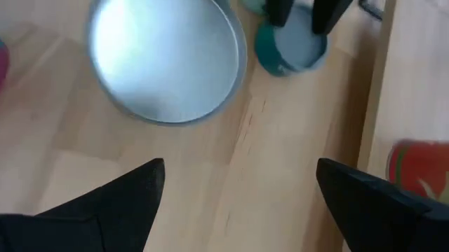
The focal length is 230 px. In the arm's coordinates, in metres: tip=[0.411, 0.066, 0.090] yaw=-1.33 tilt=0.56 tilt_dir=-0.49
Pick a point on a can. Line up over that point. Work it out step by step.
Can: at (418, 158)
Going straight down, the gripper lands at: (191, 152)
Gap right in the image: about 0.197 m
Gap up in the image: about -0.005 m
Image right, in the arm's axes = (cos(yaw), sin(yaw)) = (cos(-1.33), sin(-1.33)) = (0.238, -0.971)
Image up, in the arm's axes = (-sin(yaw), cos(yaw)) = (0.971, 0.238)
Move = gap right * image right + gap up * image up = 0.197 * (0.238, -0.971) + (-0.005) * (0.971, 0.238) = (0.042, -0.192) m
Goal = tip + move = (0.411, 0.066) + (0.042, -0.192) = (0.453, -0.126) m
Distance to move = sqrt(0.042^2 + (-0.192)^2) = 0.197 m
Lined up to begin with (within 0.02 m)? 0.197 >= 0.02, so no
